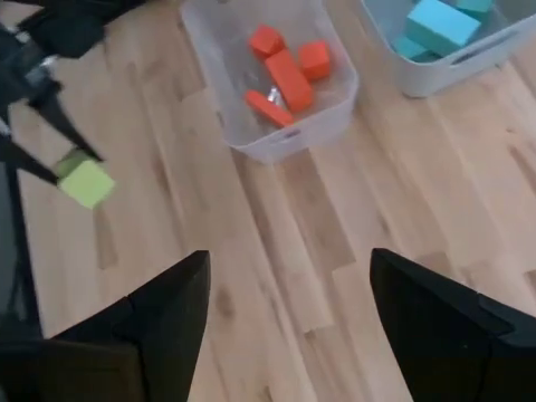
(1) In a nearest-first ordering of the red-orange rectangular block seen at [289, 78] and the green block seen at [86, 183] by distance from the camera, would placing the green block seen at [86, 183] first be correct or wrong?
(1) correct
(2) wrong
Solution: 1
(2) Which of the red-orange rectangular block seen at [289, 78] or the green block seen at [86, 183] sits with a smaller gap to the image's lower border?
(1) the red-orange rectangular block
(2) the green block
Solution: 2
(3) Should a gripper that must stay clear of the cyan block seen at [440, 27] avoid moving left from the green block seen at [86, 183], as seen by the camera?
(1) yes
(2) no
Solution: 2
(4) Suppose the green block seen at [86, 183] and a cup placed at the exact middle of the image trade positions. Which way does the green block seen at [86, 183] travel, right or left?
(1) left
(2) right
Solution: 2
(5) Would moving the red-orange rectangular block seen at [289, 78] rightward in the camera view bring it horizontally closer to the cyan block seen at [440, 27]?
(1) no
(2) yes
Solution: 2
